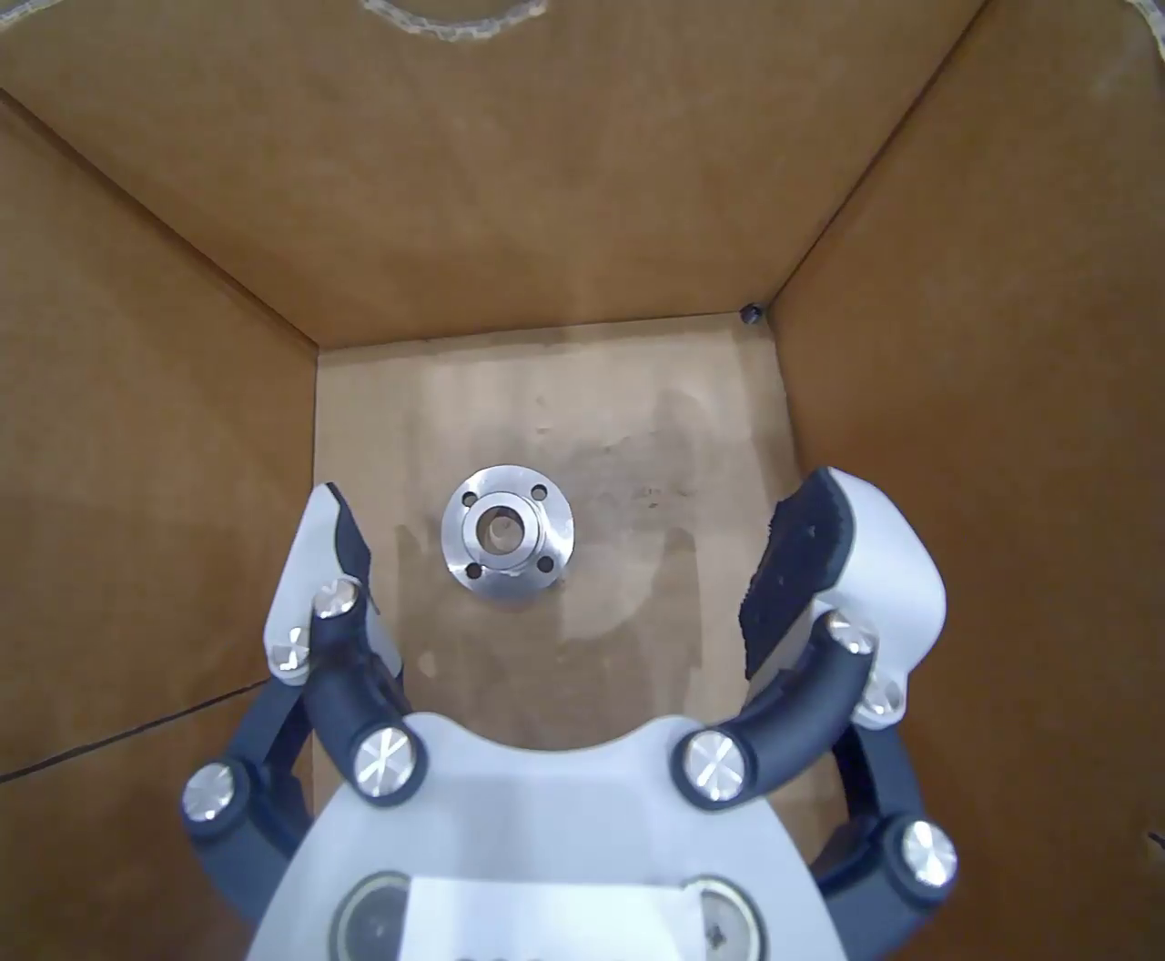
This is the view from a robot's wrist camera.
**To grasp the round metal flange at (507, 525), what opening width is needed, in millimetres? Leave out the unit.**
56

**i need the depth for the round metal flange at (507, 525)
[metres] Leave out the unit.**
0.189

